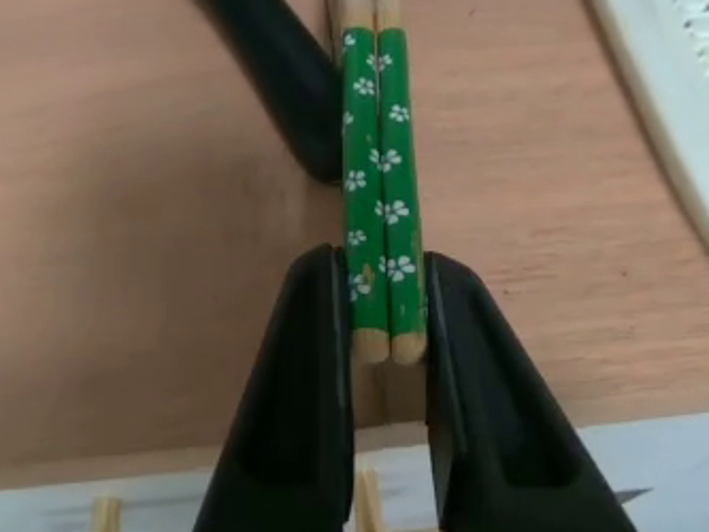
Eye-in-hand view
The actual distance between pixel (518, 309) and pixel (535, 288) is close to 0.8 cm.
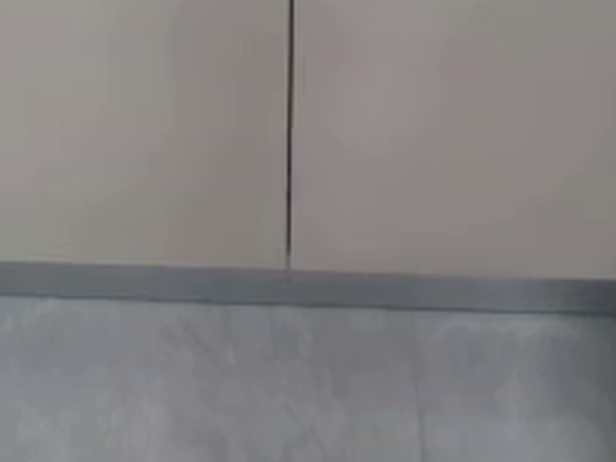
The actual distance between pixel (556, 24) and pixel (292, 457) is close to 42.7 cm.
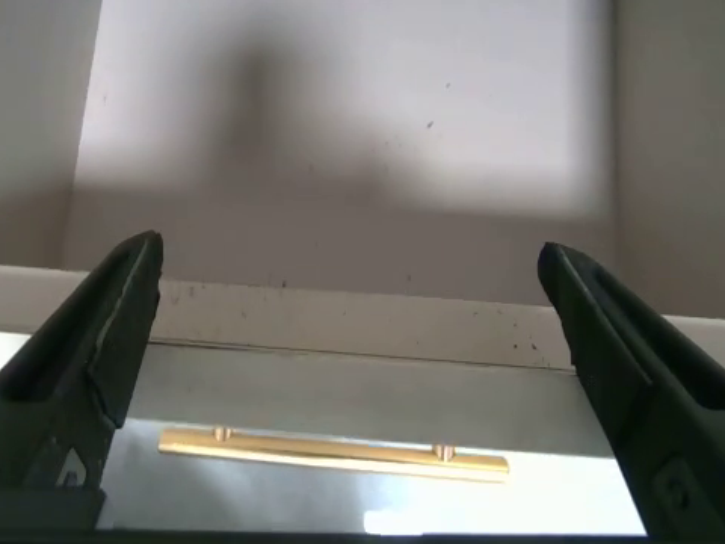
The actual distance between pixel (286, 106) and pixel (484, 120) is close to 13.1 cm.
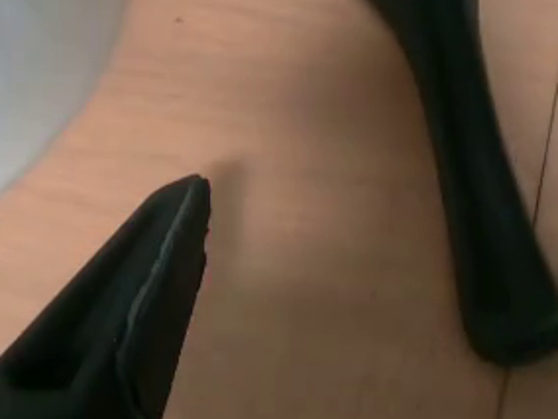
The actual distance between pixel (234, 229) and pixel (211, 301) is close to 2.0 cm.
